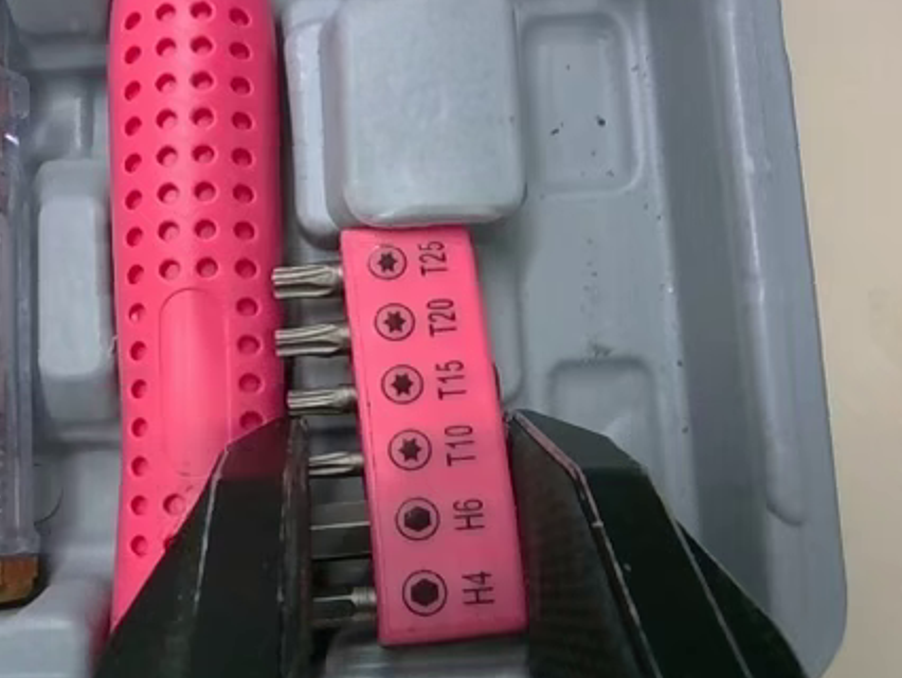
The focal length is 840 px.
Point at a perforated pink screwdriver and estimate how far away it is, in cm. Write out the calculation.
Pixel: (193, 32)
Edge pixels: (112, 250), (279, 248)
Size in the image = √((279 − 112)² + (250 − 248)²) = 167 px
Physical size ≈ 2.1 cm
Distance = focal length × physical size / size in the image = 840 × 2.1 / 167 = 10.6 cm
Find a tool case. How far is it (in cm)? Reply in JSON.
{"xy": [648, 293], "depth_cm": 11.2}
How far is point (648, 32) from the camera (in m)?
0.114
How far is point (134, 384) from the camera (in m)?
0.102
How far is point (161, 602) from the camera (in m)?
0.065
